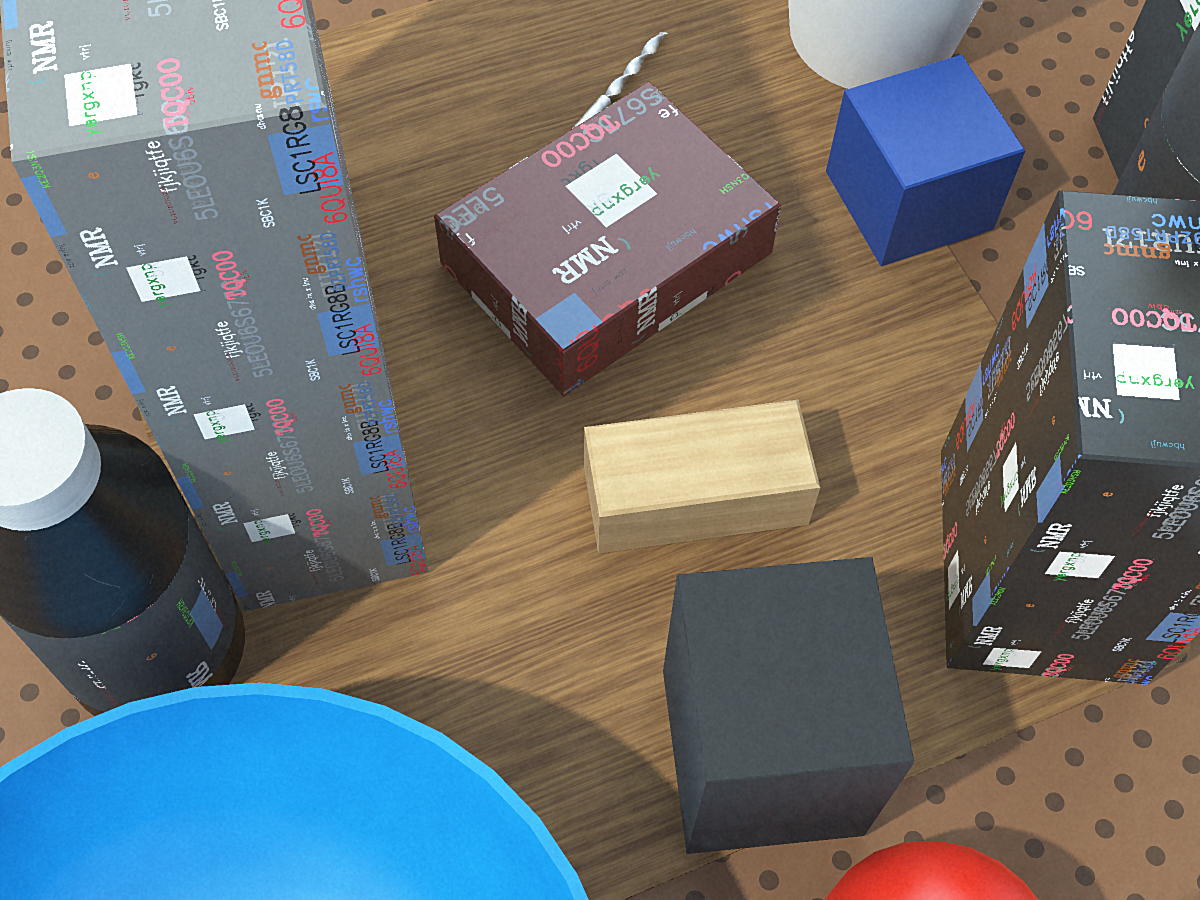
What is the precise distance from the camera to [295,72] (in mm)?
278

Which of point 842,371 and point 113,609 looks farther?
point 842,371

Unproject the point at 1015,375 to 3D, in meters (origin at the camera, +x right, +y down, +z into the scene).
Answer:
(0.108, -0.019, 0.394)

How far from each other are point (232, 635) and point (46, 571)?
3.51 inches

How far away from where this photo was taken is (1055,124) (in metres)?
0.551

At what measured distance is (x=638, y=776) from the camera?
434mm

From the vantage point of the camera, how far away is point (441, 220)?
491 mm

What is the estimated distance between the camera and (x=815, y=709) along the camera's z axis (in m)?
0.368

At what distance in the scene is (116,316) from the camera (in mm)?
314

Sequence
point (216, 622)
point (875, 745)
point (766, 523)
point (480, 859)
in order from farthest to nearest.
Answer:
point (766, 523)
point (216, 622)
point (480, 859)
point (875, 745)

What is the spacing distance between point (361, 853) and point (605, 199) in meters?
0.220

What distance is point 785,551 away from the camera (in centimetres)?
46.8

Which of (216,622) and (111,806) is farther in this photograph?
(216,622)

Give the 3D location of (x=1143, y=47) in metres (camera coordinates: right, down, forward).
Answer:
(0.182, -0.134, 0.506)

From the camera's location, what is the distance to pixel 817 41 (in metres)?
0.542

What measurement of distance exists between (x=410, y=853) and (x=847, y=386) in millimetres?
206

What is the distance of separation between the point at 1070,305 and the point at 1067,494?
4.4 centimetres
